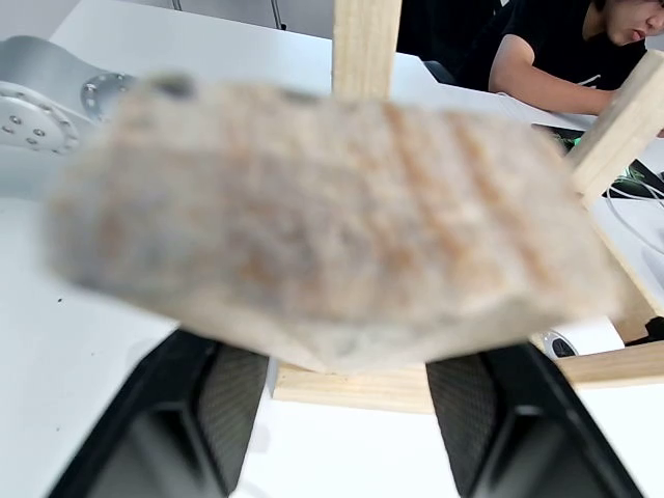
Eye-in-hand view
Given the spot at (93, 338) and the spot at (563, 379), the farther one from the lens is the spot at (93, 338).
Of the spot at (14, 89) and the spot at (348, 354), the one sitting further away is the spot at (14, 89).
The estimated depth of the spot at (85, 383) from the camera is 197 millimetres.
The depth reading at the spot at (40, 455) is 173 millimetres.
